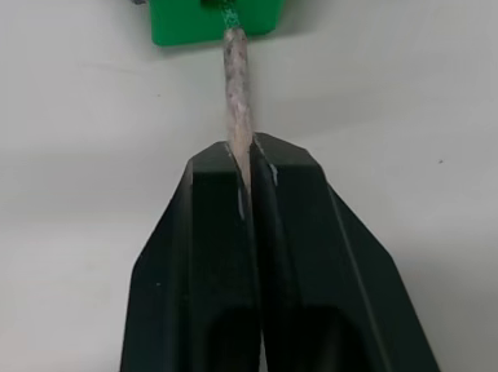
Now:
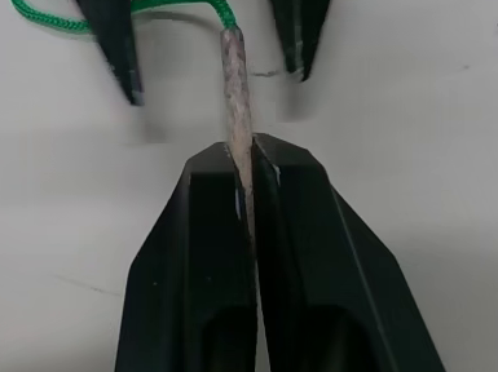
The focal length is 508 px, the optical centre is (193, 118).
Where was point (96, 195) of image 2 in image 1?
[118, 13]
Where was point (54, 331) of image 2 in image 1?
[90, 115]
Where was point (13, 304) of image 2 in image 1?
[52, 98]
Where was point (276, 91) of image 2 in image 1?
out of view
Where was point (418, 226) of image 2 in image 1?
[401, 15]
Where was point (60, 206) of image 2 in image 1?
[86, 23]
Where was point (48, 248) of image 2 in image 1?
[79, 55]
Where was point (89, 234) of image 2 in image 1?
[114, 42]
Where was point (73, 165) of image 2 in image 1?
out of view
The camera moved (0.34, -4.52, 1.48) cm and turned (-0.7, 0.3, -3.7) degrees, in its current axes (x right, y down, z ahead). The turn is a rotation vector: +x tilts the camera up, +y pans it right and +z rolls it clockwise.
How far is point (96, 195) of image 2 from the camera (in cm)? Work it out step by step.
Match in image 1: (118, 13)
Lens distortion: small
Corrected for the turn = (118, 13) rotated by (0.7, -0.3, 3.7) degrees = (122, 2)
Shift in y = 2 - 195 = -193 px
Pixels from centre = 2 - 118 = -116 px
Depth = (focal length * move down - pixels from centre * move ahead) / shift = (508 * (-4.52) - (-116) * 1.48) / (-193) = (-2296.16 - (-171.68)) / (-193) = -2124.48 / (-193) = 11.0 cm
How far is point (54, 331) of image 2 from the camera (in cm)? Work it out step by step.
Match in image 1: (90, 115)
Lens distortion: small
Corrected for the turn = (90, 115) rotated by (0.7, -0.3, 3.7) degrees = (88, 102)
Shift in y = 102 - 331 = -229 px
Pixels from centre = 102 - 118 = -16 px
Depth = (focal length * move down - pixels from centre * move ahead) / shift = (508 * (-4.52) - (-16) * 1.48) / (-229) = (-2296.16 - (-23.68)) / (-229) = -2272.48 / (-229) = 9.9 cm
